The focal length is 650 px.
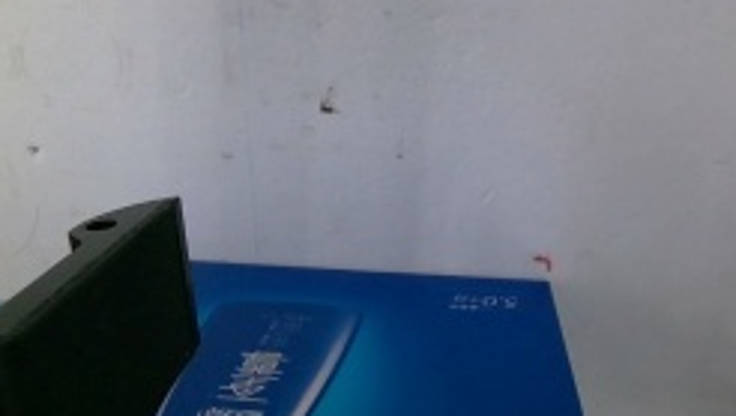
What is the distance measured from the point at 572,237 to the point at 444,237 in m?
0.067

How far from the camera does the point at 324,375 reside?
0.254 meters

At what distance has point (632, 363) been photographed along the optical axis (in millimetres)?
345

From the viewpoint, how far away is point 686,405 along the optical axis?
34.9cm

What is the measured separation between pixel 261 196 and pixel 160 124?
0.201ft

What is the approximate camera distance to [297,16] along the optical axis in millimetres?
313

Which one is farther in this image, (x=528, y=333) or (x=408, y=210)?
(x=408, y=210)

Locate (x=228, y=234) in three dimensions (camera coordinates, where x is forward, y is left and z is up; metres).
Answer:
(0.353, 0.072, -0.014)

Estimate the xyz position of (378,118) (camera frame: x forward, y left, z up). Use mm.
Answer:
(322, -6, 44)

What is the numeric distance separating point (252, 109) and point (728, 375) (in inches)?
11.55

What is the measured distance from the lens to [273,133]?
332 millimetres

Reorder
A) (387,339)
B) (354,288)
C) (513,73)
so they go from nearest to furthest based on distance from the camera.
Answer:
(387,339)
(513,73)
(354,288)

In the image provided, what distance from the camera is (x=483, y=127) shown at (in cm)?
31.6

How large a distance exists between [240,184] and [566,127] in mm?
167

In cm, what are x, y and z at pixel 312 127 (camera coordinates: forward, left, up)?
(32.8, 2.6, 4.0)

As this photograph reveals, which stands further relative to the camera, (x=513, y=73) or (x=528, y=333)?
(x=513, y=73)

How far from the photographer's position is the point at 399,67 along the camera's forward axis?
31.3 cm

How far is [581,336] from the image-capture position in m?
0.344

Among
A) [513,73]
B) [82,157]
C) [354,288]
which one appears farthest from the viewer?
[82,157]

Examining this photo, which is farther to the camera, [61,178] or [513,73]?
[61,178]

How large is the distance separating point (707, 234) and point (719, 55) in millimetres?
91

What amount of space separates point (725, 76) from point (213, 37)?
0.246 meters

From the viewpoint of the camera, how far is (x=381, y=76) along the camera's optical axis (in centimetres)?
31.5
